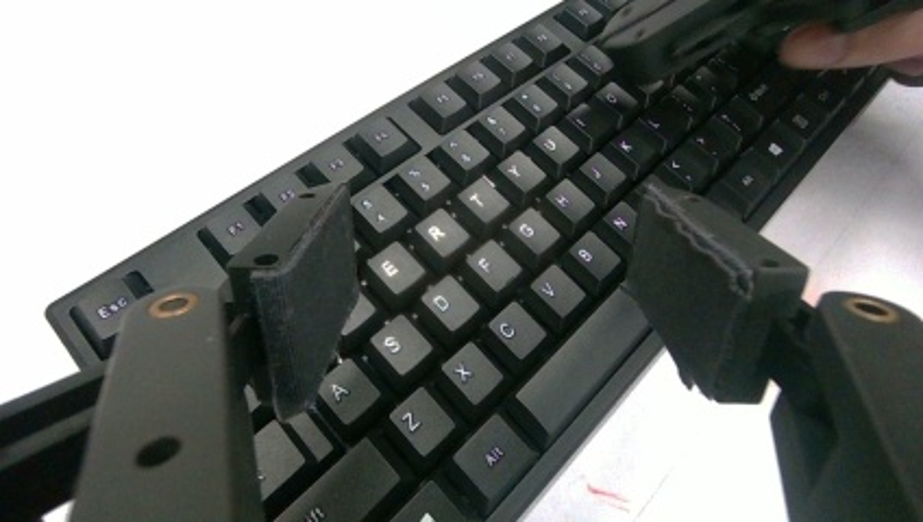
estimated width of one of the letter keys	15 mm
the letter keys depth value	149 mm
